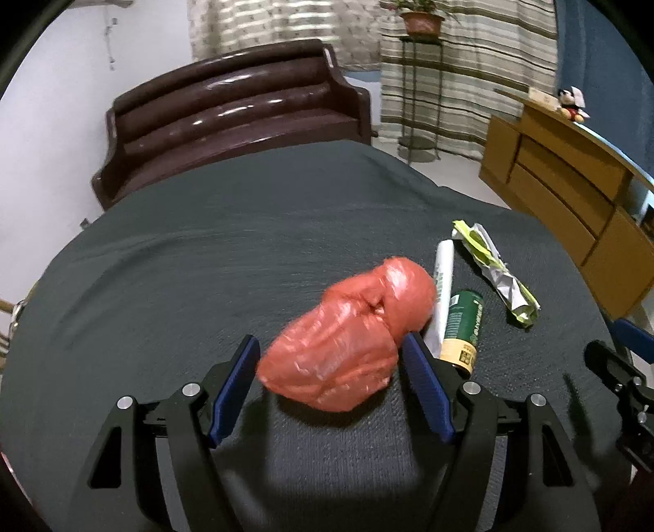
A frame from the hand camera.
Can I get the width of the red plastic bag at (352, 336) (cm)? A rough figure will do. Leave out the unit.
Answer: 5
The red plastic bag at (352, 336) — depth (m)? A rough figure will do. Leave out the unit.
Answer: 0.10
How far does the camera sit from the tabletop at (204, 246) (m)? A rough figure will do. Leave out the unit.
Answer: 0.21
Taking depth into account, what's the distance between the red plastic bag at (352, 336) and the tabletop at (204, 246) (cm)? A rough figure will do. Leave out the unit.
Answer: 17
